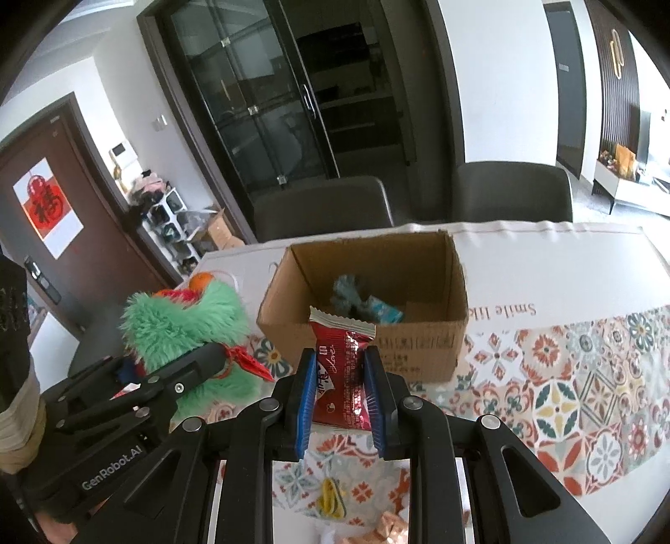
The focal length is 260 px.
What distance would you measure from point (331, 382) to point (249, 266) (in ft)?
1.92

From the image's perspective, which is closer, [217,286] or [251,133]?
[217,286]

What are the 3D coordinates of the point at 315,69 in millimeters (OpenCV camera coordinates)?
(-284, -2703, 2330)

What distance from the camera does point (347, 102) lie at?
2.44m

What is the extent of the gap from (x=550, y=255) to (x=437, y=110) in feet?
3.85

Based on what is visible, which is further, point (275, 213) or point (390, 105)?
point (390, 105)

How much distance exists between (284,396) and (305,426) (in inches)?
0.57

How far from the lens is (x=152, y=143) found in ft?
4.04

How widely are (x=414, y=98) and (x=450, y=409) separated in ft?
4.85

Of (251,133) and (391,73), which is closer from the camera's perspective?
(391,73)

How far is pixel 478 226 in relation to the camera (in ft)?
1.70

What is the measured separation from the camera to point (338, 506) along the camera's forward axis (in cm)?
23.0

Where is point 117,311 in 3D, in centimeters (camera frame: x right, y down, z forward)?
(-76.3, 7.9, 64.1)

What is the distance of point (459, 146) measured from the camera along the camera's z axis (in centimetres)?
106.3

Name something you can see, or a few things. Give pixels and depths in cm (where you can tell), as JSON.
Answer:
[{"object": "red snack packet", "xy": [341, 376], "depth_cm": 11.2}, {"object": "light blue packet", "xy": [383, 312]}]

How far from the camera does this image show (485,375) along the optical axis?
1.020ft

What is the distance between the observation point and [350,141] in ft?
9.23

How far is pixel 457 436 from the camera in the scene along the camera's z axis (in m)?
0.06
